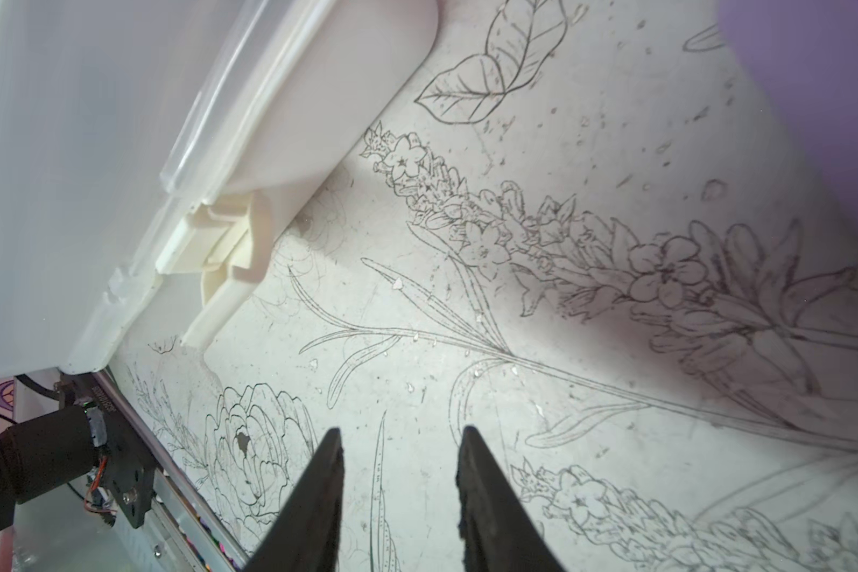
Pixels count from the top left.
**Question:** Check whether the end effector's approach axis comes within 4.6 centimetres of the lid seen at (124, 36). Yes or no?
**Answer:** No

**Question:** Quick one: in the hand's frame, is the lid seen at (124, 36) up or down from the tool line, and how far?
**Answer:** 9.0 centimetres up

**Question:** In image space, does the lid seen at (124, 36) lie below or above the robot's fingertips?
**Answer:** Above

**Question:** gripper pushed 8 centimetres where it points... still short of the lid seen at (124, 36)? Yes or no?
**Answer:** No

